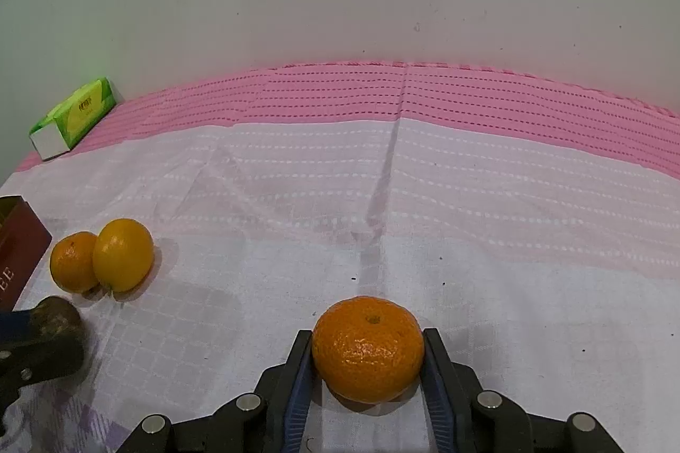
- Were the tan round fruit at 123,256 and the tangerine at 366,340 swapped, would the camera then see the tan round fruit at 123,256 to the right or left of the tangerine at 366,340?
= right
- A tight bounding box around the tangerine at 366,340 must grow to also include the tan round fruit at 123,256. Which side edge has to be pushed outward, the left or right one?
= left
